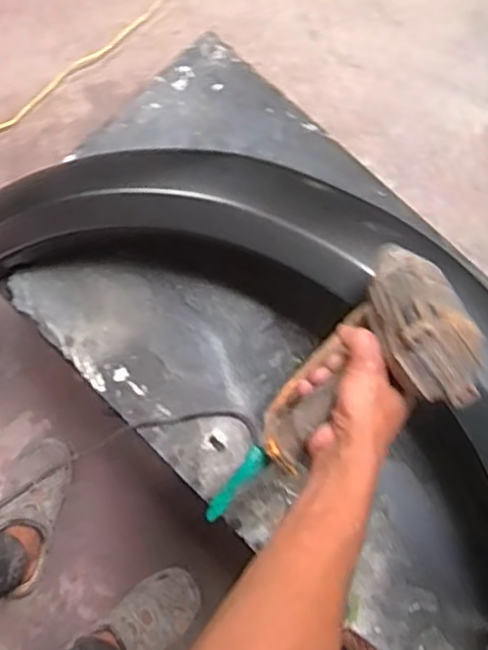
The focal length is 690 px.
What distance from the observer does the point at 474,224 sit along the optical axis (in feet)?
4.453

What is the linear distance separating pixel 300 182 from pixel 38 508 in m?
0.712

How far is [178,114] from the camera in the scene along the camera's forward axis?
3.221ft

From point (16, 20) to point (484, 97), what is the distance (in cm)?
98.9

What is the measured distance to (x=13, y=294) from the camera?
933 mm

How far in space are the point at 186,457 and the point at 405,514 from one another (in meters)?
0.298

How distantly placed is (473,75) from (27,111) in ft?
2.998

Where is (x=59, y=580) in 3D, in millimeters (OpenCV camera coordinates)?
(-325, 449, 1243)

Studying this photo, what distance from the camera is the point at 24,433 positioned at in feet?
4.217

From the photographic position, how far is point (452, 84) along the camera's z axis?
1.394 metres

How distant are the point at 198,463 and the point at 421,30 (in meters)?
1.036

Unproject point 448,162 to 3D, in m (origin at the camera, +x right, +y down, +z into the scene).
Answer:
(0.419, -0.334, 1.384)

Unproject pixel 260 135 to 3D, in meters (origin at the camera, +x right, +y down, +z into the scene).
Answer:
(0.025, -0.272, 0.972)

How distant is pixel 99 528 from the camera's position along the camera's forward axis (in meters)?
1.283

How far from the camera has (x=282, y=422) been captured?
568 mm

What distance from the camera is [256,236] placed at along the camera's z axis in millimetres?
824

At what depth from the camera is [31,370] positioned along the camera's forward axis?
1314 millimetres
